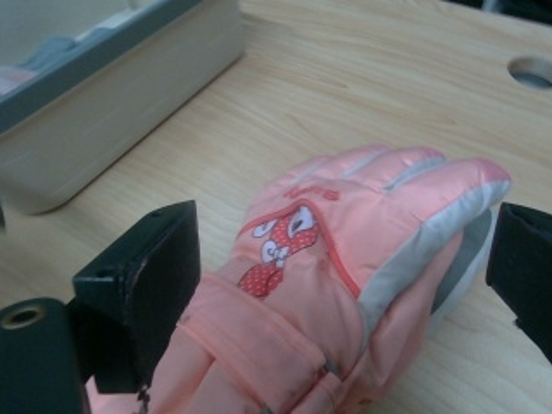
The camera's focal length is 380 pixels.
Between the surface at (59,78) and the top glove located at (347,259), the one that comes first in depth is the top glove located at (347,259).
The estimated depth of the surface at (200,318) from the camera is 0.123 m.
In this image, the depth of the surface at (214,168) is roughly 0.288 m.
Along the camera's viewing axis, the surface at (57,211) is 0.278 m out.
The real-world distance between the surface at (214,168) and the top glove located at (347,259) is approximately 0.171 m.
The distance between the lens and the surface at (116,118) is 0.278 m.
